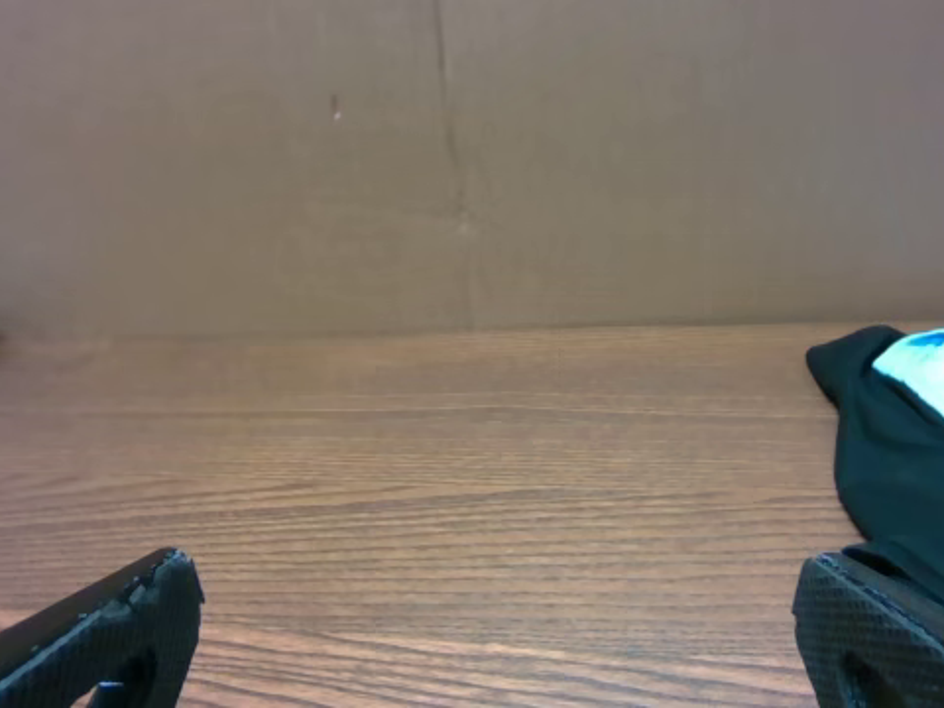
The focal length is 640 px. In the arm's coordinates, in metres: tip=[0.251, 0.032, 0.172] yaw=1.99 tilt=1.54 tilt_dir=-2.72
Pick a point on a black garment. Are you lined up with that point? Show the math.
Black garment: pixel (905, 453)
Going straight down, the gripper lands: below the image
Gap right in the image ≈ 0.234 m
Gap up in the image ≈ 0.254 m
Image right, in the arm's axes = (cos(yaw), sin(yaw)) = (cos(1.99), sin(1.99)) = (-0.407, 0.913)
Image up, in the arm's axes = (-sin(yaw), cos(yaw)) = (-0.913, -0.407)
Move = gap right × image right + gap up × image up = 0.234 × (-0.407, 0.913) + 0.254 × (-0.913, -0.407) = (-0.327, 0.110) m
Goal = tip + move = (0.251, 0.032) + (-0.327, 0.110) = (-0.076, 0.142) m
Distance to move = √((-0.327)² + 0.110²) = 0.345 m
Lined up (within 0.02 m)? 0.345 ≥ 0.02, so no
